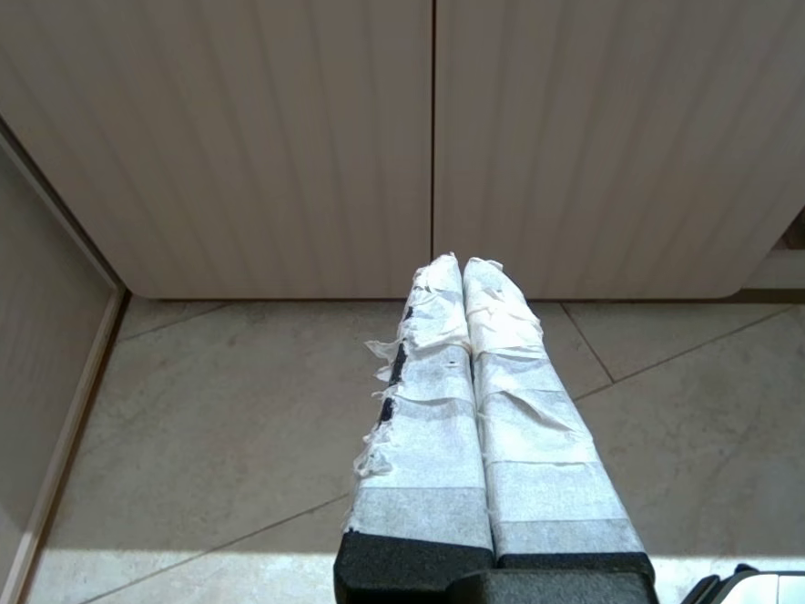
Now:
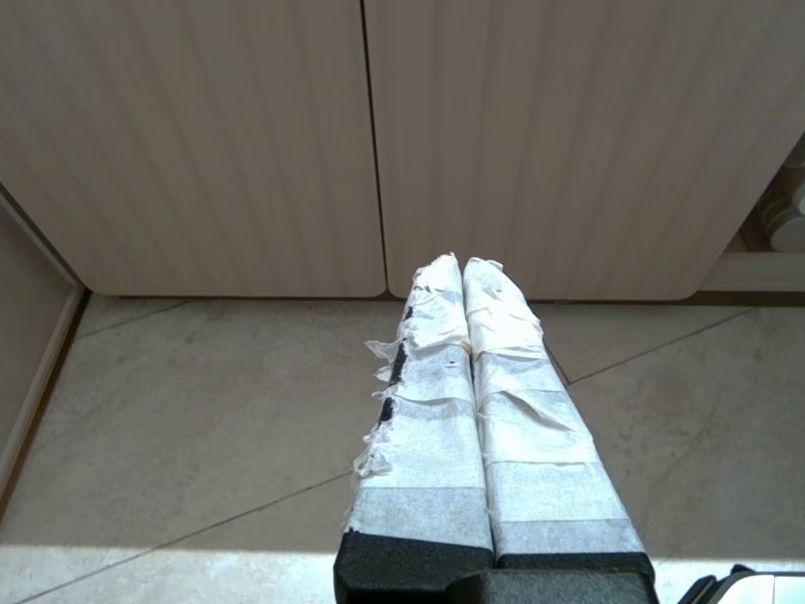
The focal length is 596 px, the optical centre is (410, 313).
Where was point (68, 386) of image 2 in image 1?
[112, 390]
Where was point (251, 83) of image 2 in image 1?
[315, 85]
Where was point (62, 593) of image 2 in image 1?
[117, 597]
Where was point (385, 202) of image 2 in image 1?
[438, 203]
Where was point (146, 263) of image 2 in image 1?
[191, 266]
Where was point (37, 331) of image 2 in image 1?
[82, 335]
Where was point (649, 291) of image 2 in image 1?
[693, 289]
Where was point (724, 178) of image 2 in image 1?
[778, 175]
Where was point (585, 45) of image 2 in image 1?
[653, 44]
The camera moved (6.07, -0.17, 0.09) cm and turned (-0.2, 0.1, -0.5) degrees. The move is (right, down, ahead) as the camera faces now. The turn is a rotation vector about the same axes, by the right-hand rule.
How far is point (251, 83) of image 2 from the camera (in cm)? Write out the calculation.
Same point in image 1: (315, 85)
Lens distortion: small
Corrected for the turn = (315, 85) rotated by (0.2, -0.1, 0.5) degrees = (316, 82)
Disparity in x = 316 - 251 = 65 px
Pixels from centre = 316 - 410 = -94 px
Depth = (focal length * move right - pixels from centre * move ahead) / disparity = (596 * 6.07 - (-94) * 0.09) / 65 = (3617.72 - (-8.46)) / 65 = 3626.18 / 65 = 55.8 cm
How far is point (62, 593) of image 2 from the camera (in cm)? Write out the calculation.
Same point in image 1: (117, 597)
Lens distortion: small
Corrected for the turn = (117, 597) rotated by (0.2, -0.1, 0.5) degrees = (114, 592)
Disparity in x = 114 - 62 = 52 px
Pixels from centre = 114 - 410 = -296 px
Depth = (focal length * move right - pixels from centre * move ahead) / disparity = (596 * 6.07 - (-296) * 0.09) / 52 = (3617.72 - (-26.64)) / 52 = 3644.36 / 52 = 70.1 cm
